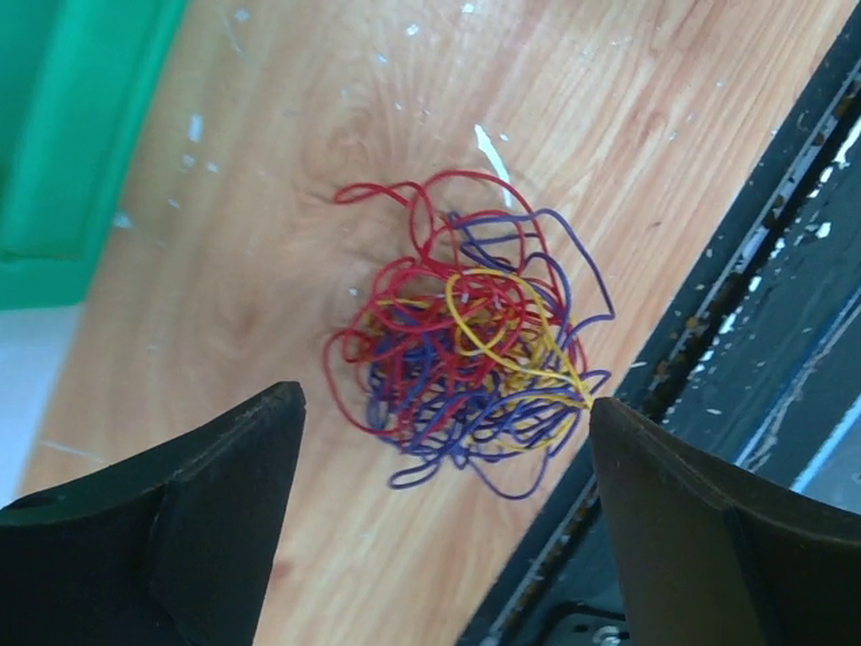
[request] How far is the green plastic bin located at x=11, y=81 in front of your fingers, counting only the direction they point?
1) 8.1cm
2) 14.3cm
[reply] 1) 8.1cm
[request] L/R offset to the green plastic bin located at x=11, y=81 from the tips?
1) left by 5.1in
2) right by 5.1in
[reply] 1) left by 5.1in
